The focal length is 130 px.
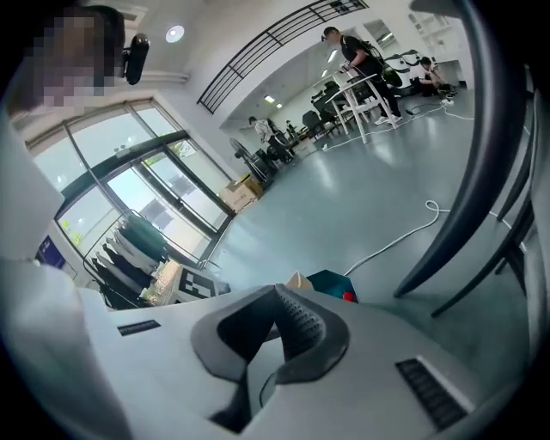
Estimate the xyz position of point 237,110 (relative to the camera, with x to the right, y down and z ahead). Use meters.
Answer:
(-1.231, -3.514, 3.286)

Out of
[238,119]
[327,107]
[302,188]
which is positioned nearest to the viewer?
[302,188]

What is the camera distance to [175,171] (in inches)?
89.12

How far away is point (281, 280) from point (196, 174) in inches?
121.05

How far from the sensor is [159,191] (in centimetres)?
187.1

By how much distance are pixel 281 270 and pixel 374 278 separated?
61.3cm

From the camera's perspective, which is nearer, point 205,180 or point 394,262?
point 394,262

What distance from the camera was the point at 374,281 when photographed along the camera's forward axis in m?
0.477

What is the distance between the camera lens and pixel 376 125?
149.2cm

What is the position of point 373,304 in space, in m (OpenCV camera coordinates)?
(0.405, 0.349, 0.414)

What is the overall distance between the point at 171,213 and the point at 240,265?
1717 mm

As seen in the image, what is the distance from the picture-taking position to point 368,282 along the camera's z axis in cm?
49.6

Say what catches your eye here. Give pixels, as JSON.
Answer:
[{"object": "container", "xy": [297, 281]}, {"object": "bin", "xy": [331, 281]}]

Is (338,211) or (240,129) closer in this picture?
(338,211)

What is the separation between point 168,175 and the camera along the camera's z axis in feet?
6.919

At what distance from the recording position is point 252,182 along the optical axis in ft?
9.351

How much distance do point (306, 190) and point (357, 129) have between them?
1.783 metres

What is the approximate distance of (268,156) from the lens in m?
3.775
